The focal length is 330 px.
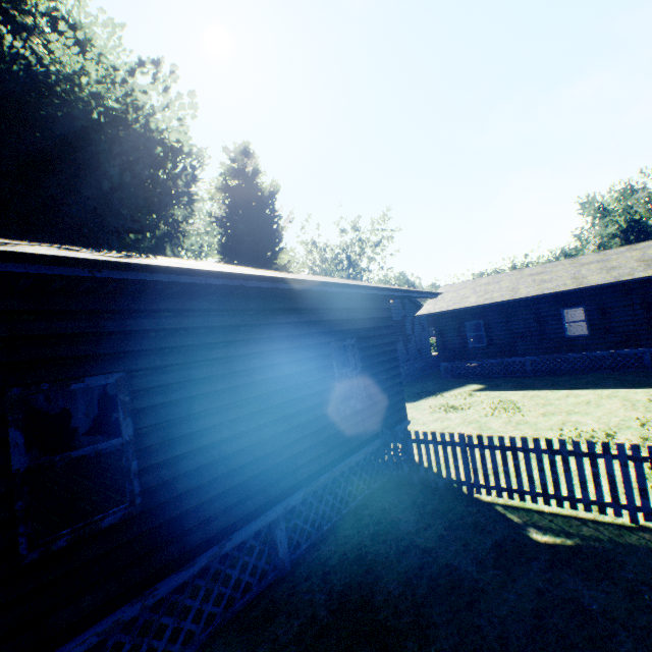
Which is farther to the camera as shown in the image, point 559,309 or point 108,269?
point 559,309

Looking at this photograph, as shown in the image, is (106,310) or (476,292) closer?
(106,310)

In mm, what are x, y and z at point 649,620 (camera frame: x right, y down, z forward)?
(3589, 3272, 3617)

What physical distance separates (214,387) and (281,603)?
319 centimetres

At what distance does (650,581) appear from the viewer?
13.5ft

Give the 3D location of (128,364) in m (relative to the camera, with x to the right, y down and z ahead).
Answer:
(-2.34, 0.45, 3.87)

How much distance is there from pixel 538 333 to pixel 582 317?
11.5m

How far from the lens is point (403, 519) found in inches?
246

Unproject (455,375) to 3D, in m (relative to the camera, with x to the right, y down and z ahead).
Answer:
(8.54, 3.25, 21.44)

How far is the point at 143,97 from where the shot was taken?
590 inches

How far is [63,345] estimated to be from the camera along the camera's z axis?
341 centimetres

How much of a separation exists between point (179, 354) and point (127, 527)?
6.63ft

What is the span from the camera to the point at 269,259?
17766mm

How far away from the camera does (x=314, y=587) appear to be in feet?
15.8

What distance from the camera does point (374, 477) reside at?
8.28 meters

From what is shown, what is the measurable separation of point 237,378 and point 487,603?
444cm

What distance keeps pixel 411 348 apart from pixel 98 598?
25195 millimetres

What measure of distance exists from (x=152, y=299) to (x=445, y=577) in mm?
5596

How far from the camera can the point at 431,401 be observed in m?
15.8

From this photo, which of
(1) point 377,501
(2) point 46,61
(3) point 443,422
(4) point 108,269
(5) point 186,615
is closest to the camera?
(4) point 108,269

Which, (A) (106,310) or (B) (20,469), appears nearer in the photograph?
(B) (20,469)

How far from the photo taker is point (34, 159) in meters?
13.6

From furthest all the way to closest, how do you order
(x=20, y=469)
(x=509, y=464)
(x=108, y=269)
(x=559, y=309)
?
1. (x=559, y=309)
2. (x=509, y=464)
3. (x=20, y=469)
4. (x=108, y=269)
